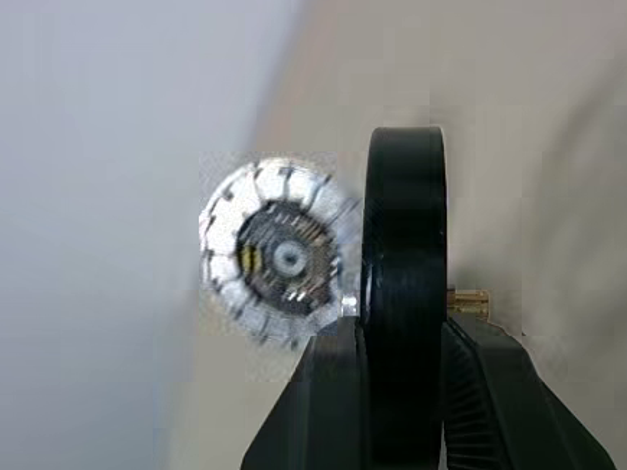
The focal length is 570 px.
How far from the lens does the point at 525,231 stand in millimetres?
203

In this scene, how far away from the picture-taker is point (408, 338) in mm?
87

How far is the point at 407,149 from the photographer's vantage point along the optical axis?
10.3 centimetres

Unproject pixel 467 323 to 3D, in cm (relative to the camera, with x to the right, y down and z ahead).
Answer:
(2.3, 1.3, 8.4)

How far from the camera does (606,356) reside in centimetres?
15.8

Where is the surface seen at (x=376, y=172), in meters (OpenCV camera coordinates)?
(0.011, -0.011, 0.100)

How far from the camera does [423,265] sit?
0.296 ft

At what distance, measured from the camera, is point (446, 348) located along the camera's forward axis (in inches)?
3.30

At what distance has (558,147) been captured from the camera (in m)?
0.198

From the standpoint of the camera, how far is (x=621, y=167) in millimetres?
170

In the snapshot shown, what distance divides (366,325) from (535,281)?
0.408ft

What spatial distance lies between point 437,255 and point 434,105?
0.677 ft

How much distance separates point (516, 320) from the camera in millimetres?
197

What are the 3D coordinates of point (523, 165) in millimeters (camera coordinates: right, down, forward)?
(79, -26, 212)

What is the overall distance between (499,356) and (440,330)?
0.046 feet
